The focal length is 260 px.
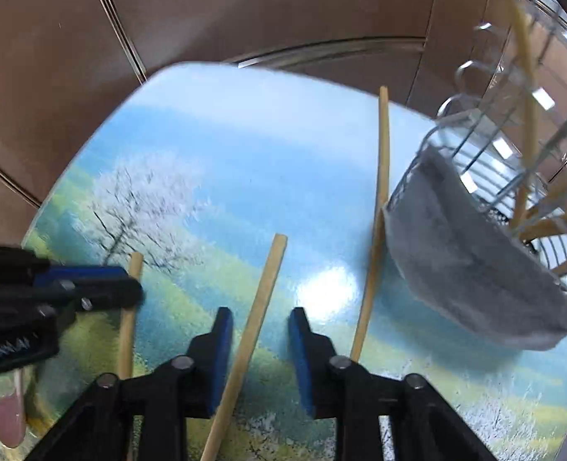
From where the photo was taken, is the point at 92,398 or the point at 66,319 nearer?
the point at 92,398

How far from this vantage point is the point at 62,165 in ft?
0.804

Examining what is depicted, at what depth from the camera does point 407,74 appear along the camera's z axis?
44.9 centimetres

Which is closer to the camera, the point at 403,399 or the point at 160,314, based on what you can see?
the point at 403,399

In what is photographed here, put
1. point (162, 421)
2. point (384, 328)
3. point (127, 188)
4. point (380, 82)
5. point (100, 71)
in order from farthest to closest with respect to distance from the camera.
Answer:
1. point (380, 82)
2. point (100, 71)
3. point (127, 188)
4. point (384, 328)
5. point (162, 421)

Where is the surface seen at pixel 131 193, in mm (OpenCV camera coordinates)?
(-109, -29, 161)

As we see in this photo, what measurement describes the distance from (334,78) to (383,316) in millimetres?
406

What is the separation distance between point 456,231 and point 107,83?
1.122 ft

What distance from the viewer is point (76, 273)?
10.3cm

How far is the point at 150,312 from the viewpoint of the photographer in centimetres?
12.6

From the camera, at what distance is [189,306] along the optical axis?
0.418ft

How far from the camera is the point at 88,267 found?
0.115 m

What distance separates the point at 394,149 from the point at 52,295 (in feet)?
0.748

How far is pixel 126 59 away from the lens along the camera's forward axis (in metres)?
0.202

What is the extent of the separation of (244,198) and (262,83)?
0.414 ft

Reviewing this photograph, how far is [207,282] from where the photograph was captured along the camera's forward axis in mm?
133

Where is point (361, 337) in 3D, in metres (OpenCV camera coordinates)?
(0.041, 0.053, 0.118)
